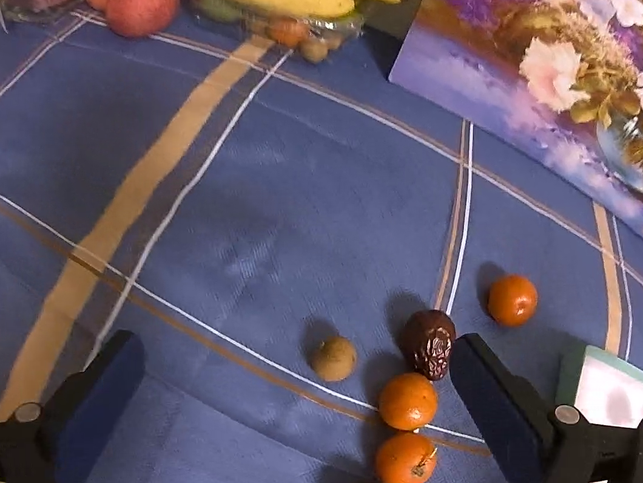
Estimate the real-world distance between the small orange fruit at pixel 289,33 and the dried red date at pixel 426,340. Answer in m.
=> 0.296 metres
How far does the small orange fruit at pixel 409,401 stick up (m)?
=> 0.024 metres
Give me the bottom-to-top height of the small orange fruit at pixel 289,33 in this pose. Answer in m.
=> 0.027 metres
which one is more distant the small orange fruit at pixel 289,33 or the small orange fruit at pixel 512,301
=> the small orange fruit at pixel 289,33
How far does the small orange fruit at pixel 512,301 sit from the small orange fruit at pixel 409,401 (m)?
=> 0.108 metres
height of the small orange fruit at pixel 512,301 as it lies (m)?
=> 0.029 metres
